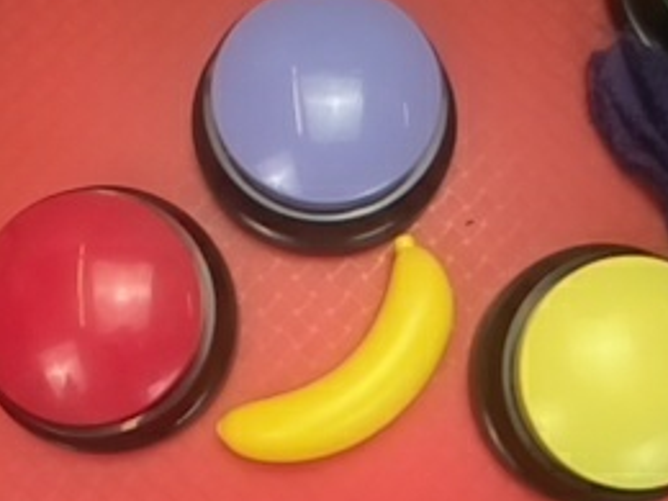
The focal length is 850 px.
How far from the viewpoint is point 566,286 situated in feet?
0.851

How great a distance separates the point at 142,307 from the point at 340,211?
0.067 metres

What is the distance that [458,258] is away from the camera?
29.3cm

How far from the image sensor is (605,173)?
11.84 inches

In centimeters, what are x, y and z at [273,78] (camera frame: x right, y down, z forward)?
(-1.8, -5.2, 27.0)

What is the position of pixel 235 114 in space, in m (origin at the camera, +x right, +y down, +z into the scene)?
(-0.030, -0.041, 0.268)

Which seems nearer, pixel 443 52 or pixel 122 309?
pixel 122 309

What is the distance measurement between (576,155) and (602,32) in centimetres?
4.7

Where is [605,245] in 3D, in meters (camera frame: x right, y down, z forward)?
(0.090, -0.002, 0.285)

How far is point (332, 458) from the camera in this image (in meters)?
0.276

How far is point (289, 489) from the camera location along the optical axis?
0.274m

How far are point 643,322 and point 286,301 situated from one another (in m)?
0.114

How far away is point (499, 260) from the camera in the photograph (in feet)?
0.961

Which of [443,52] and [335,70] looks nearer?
[335,70]

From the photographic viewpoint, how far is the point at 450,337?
27.7cm

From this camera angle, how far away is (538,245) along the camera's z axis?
0.294 metres

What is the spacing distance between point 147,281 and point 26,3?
12.0 centimetres

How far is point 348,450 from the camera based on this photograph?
0.277 m

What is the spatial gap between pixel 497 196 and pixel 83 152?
0.142 meters

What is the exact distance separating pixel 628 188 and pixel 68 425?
7.99 inches
